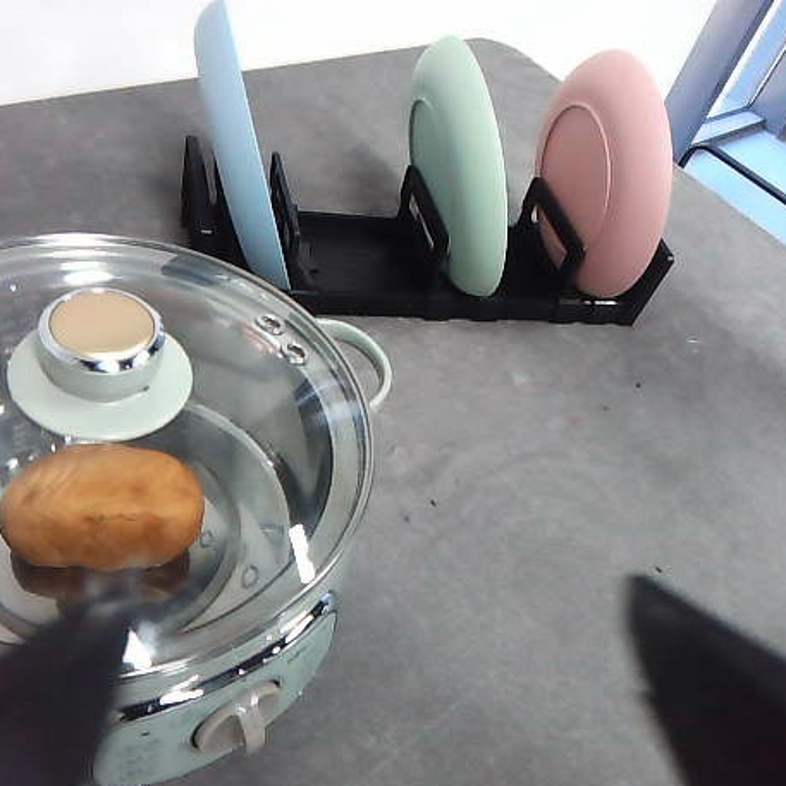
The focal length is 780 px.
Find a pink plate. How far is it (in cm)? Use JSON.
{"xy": [604, 147], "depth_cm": 61.0}
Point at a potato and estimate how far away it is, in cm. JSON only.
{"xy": [92, 506], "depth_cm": 36.2}
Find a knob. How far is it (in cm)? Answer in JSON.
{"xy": [238, 723], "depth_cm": 31.9}
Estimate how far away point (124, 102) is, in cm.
77.1
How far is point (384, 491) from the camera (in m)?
0.536
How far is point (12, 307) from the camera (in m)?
0.393
